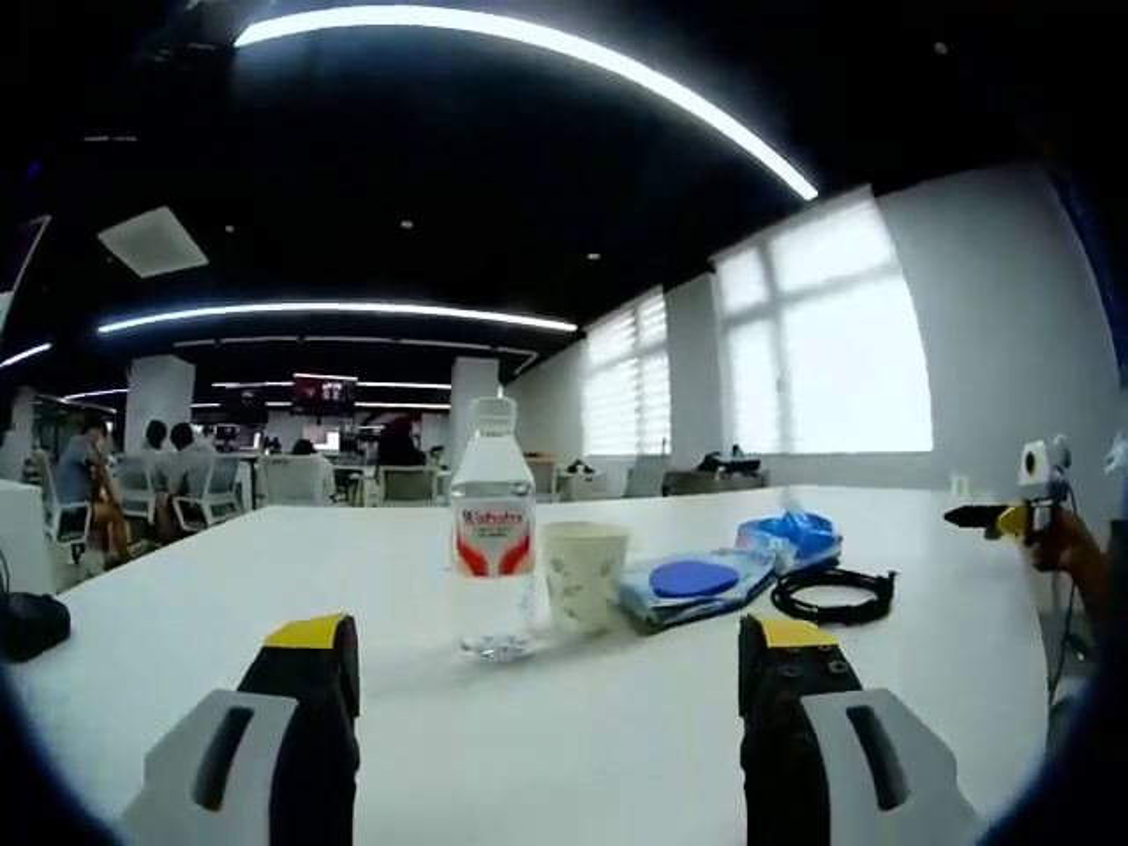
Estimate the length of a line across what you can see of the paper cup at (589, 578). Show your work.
Physical size ≈ 5.6 cm
Edges: (547, 578), (619, 578)
Size in pixels = 619 − 547 = 72 px
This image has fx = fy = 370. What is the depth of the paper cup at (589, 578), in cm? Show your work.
Depth = focal length × physical size ÷ size in pixels = 370 × 5.6 ÷ 72 = 28.8 cm
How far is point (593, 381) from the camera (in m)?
4.54
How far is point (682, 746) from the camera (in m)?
0.13
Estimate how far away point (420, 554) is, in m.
0.50
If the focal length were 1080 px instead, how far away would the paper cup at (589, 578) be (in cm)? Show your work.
Depth = focal length × physical size ÷ size in pixels = 1080 × 5.6 ÷ 72 = 84.0 cm
